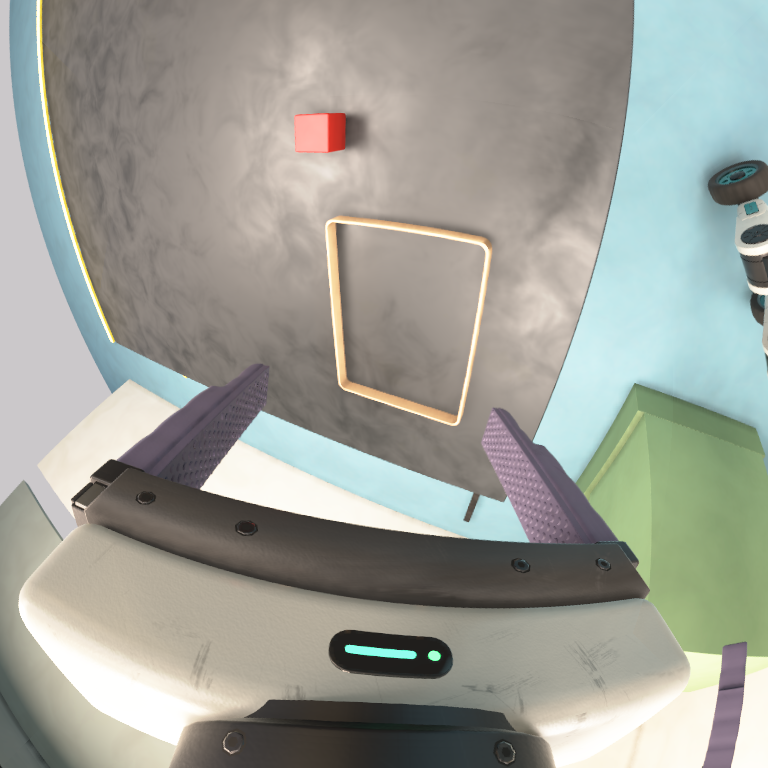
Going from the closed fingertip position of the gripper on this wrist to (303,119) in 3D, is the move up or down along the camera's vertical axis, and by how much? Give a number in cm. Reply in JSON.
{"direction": "up", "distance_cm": 23.9}

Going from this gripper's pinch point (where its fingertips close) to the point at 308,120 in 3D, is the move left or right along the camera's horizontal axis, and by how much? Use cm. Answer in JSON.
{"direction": "left", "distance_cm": 6.1}

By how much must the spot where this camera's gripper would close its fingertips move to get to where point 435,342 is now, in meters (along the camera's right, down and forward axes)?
(0.057, -0.056, 0.174)

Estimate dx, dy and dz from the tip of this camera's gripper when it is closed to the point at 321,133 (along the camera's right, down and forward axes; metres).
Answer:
(-0.050, -0.224, 0.050)

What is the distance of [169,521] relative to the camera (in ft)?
0.202

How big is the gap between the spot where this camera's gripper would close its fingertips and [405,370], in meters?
0.220

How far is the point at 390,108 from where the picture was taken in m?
0.248

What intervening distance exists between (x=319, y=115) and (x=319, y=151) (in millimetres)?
33

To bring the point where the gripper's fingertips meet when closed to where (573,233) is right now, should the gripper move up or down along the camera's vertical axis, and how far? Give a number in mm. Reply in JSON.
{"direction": "up", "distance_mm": 133}

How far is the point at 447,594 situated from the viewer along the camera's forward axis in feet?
0.197

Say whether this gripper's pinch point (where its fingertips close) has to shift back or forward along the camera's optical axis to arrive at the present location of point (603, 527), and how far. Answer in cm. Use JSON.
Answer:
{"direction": "back", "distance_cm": 10.4}

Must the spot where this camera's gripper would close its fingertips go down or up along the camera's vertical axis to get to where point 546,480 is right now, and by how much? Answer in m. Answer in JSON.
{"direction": "down", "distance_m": 0.026}

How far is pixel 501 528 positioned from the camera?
207.5 centimetres

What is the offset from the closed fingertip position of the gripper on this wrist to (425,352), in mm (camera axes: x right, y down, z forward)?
(48, -47, 188)

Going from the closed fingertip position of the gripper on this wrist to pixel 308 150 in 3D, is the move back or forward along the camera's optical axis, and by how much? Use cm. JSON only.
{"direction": "forward", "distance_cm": 6.5}

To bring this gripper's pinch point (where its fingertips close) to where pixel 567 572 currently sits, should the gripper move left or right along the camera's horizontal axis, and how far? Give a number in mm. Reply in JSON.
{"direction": "right", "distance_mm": 44}

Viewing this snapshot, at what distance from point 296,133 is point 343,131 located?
0.042m

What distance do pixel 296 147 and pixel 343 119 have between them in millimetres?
49

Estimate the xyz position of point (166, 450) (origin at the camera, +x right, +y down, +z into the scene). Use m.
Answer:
(-0.068, 0.021, 0.100)

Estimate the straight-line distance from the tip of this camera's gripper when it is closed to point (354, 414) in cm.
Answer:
31.4
